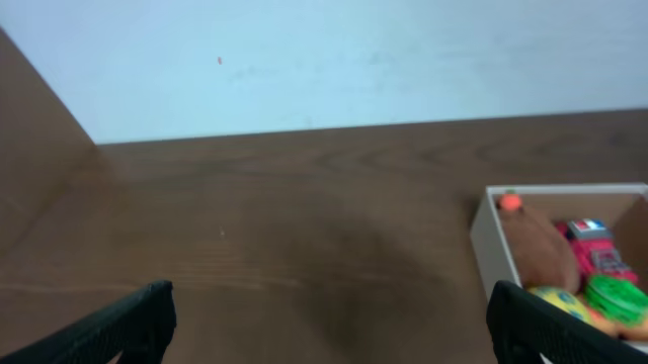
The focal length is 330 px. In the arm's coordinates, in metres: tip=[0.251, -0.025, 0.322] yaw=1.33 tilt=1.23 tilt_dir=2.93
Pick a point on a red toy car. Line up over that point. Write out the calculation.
Red toy car: pixel (585, 232)
Going straight down, the gripper lands: below the picture
Offset right in the picture ~ 0.287 m
Offset up in the picture ~ 0.185 m
Picture right, in the arm's axes = (cos(yaw), sin(yaw)) = (cos(1.33), sin(1.33)) = (0.238, 0.971)
Picture up, in the arm's axes = (-sin(yaw), cos(yaw)) = (-0.971, 0.238)
Move = offset right * picture right + offset up * picture up = 0.287 * (0.238, 0.971) + 0.185 * (-0.971, 0.238) = (-0.111, 0.323) m
Goal = tip + move = (0.251, -0.025) + (-0.111, 0.323) = (0.140, 0.298) m
Distance to move = sqrt((-0.111)**2 + 0.323**2) = 0.342 m
Lined up before moving (within 0.02 m)? 0.342 >= 0.02, so no
